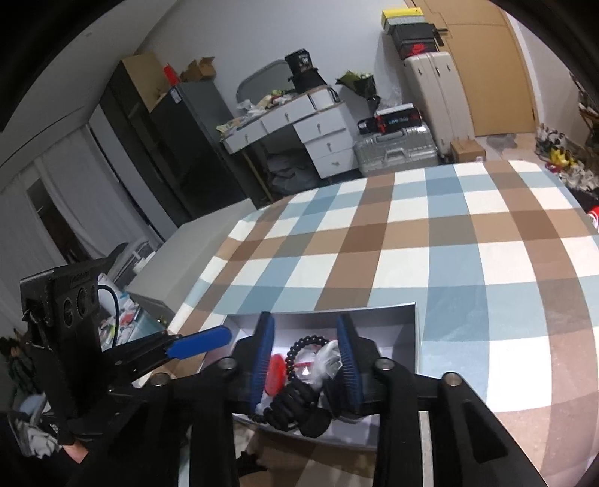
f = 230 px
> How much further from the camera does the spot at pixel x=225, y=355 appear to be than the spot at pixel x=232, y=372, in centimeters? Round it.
14 cm.
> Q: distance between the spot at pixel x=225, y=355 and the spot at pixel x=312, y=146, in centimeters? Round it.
156 cm.
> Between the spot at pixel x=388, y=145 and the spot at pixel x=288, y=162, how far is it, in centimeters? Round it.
94 cm.
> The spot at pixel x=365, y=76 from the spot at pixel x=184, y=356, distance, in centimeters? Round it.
178 cm.
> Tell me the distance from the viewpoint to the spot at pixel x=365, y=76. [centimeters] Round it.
119 cm.
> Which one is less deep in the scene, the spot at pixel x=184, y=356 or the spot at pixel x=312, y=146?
The spot at pixel x=184, y=356.
